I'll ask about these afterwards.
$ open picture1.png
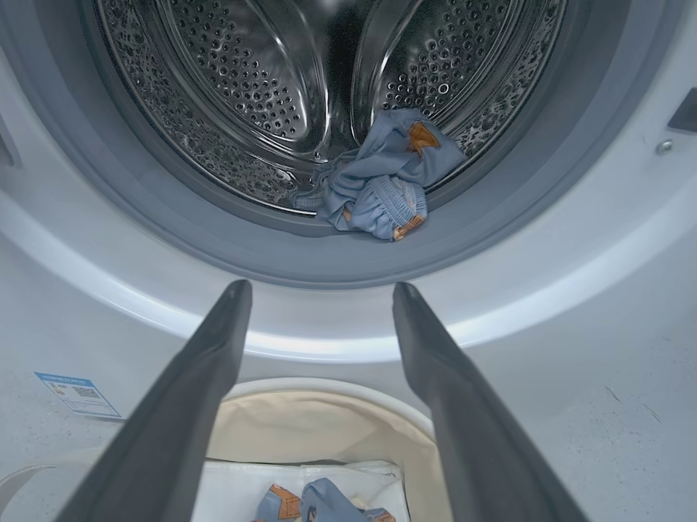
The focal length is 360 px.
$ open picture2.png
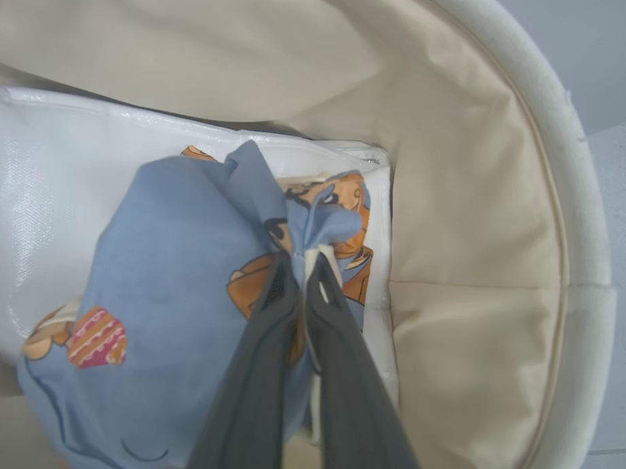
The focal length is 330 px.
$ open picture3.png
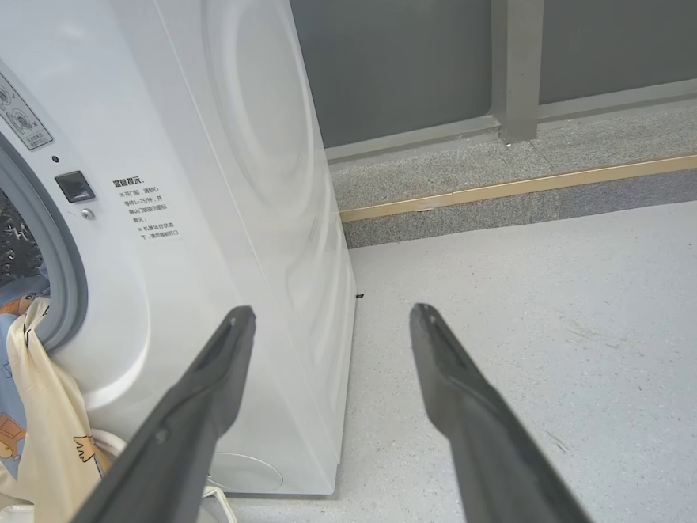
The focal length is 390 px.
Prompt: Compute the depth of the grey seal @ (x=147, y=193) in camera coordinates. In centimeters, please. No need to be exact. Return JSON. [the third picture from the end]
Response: {"estimate_cm": 23}

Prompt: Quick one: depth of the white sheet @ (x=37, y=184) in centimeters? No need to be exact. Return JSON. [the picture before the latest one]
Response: {"estimate_cm": 18}

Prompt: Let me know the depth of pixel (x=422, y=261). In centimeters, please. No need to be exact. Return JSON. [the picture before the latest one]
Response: {"estimate_cm": 19}

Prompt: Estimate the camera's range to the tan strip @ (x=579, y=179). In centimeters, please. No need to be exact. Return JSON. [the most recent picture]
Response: {"estimate_cm": 91}

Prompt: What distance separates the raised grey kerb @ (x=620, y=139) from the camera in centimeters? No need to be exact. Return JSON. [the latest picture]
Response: {"estimate_cm": 98}

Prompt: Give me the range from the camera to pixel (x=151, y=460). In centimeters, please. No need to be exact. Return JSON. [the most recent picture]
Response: {"estimate_cm": 6}

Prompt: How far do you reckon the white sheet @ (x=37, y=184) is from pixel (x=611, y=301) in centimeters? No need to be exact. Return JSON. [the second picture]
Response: {"estimate_cm": 27}

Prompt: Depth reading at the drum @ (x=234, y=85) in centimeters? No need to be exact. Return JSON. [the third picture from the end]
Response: {"estimate_cm": 52}

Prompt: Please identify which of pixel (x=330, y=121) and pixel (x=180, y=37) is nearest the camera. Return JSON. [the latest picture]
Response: {"estimate": "pixel (x=180, y=37)"}

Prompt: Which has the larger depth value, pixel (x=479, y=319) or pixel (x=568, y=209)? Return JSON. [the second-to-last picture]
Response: {"estimate": "pixel (x=479, y=319)"}

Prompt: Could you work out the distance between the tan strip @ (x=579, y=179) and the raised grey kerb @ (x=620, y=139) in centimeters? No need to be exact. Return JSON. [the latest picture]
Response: {"estimate_cm": 20}

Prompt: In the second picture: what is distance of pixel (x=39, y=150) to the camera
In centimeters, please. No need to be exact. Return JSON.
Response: {"estimate_cm": 18}

